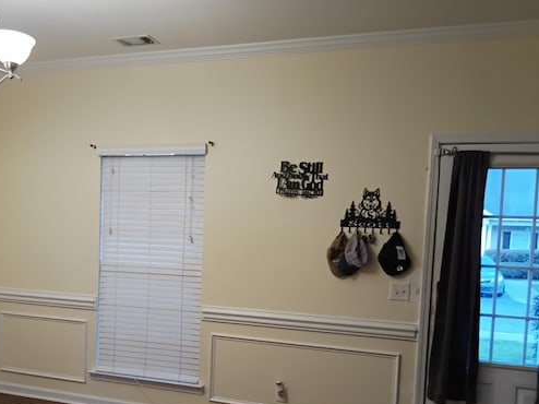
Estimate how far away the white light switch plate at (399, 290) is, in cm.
328.1
